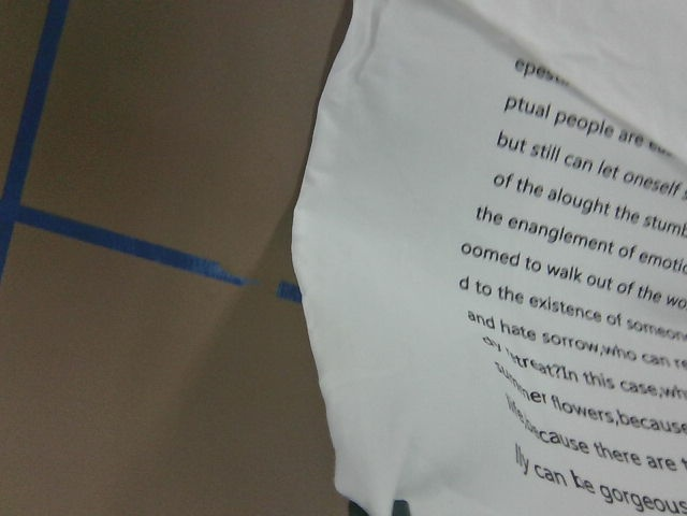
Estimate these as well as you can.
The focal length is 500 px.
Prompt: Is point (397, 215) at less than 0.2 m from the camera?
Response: No.

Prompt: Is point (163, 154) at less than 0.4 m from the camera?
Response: Yes.

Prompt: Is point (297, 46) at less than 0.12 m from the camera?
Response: No.

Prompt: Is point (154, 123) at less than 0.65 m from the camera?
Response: Yes.

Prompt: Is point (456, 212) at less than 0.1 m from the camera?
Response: No.

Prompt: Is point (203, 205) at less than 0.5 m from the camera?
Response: Yes.

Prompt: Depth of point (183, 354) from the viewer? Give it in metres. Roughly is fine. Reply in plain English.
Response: I'd estimate 0.30 m.

